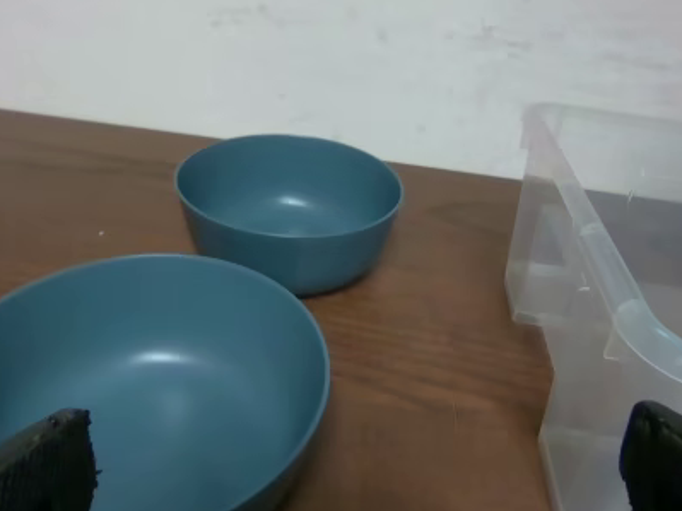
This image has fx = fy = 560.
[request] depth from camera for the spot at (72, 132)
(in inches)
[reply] Maybe 23.2 inches.
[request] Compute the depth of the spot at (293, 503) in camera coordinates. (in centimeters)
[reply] About 26.3 centimeters.
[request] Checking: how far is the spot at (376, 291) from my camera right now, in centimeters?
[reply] Around 40.9 centimeters.
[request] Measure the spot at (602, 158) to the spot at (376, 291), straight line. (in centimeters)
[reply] Approximately 18.7 centimeters.
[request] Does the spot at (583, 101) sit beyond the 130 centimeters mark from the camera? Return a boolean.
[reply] false
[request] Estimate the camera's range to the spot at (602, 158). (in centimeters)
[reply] Looks like 38.9 centimeters.
